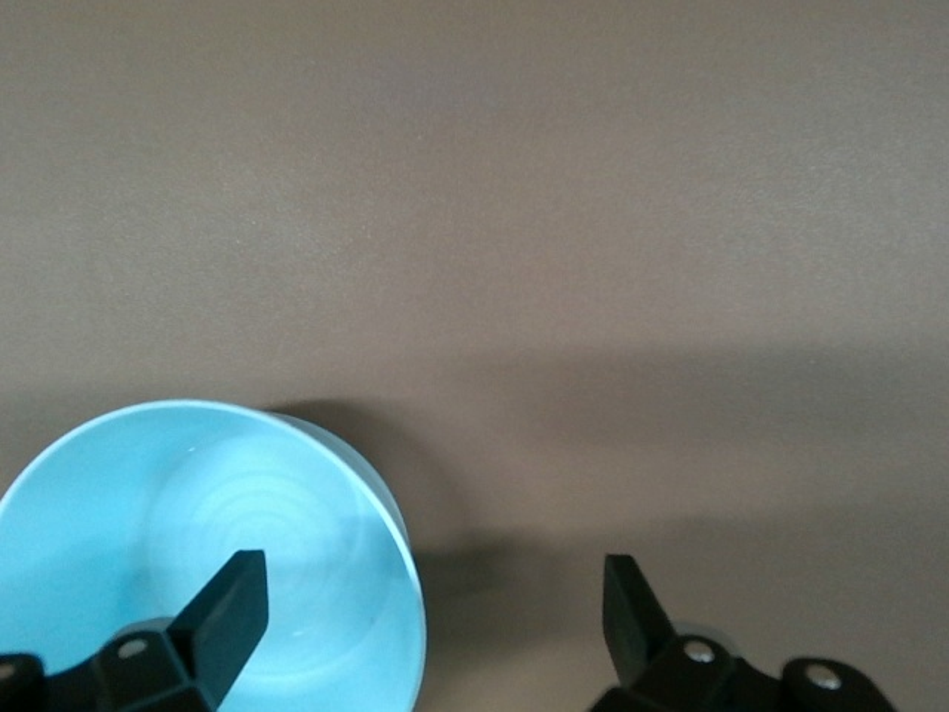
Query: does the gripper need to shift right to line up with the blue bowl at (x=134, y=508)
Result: No.
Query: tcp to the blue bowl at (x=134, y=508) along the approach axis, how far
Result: 0.8 inches.
